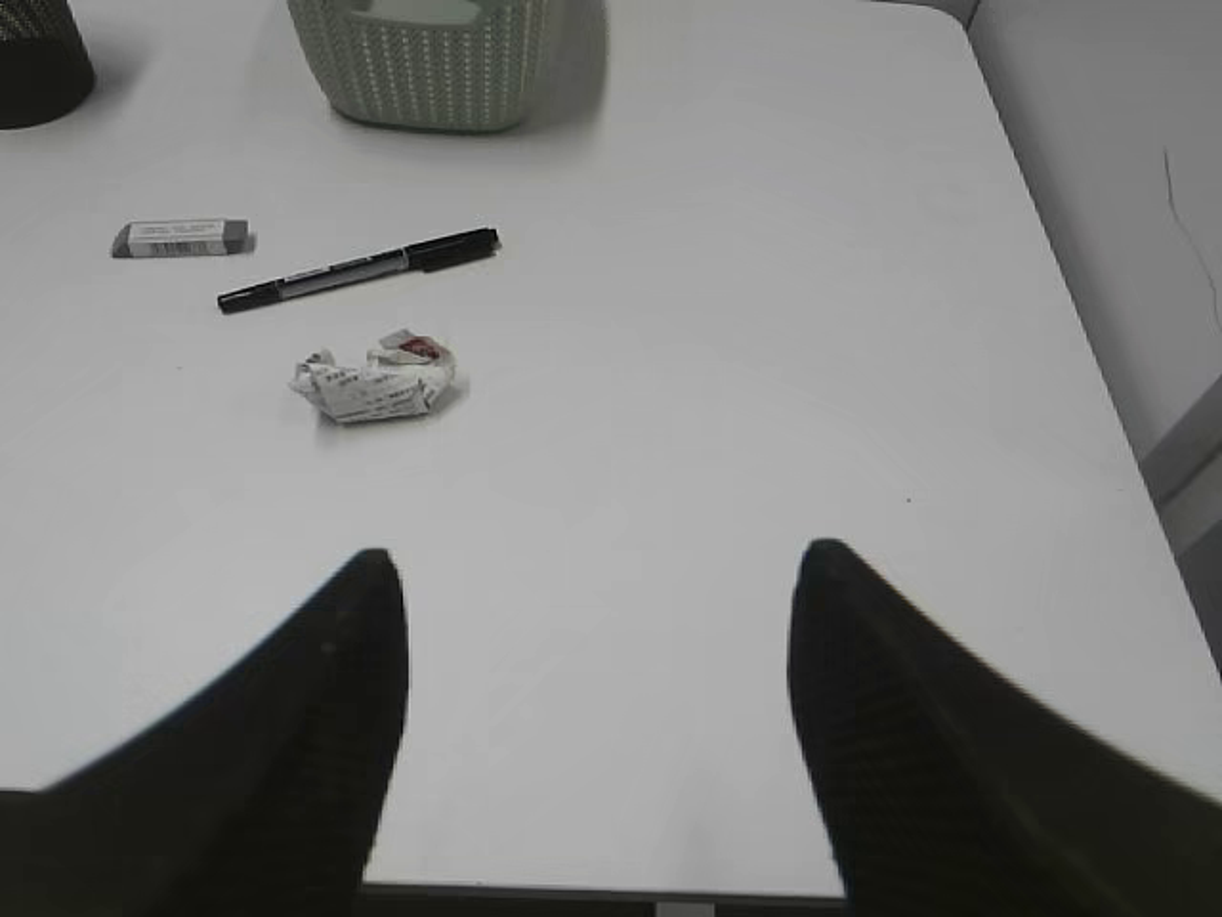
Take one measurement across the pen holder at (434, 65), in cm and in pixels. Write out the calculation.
Actual span ≈ 12.5 cm
Opposite edges: (310, 65), (545, 65)
Span in the image = 545 − 310 = 235 px
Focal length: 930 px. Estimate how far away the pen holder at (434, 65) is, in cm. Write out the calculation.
Distance = focal length × actual span ÷ span in the image = 930 × 12.5 ÷ 235 = 49.5 cm
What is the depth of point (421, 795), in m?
0.32
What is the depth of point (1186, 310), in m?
0.44
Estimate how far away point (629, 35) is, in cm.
61.6
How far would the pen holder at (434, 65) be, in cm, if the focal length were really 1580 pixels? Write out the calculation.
Distance = focal length × actual span ÷ span in the image = 1580 × 12.5 ÷ 235 = 84.0 cm
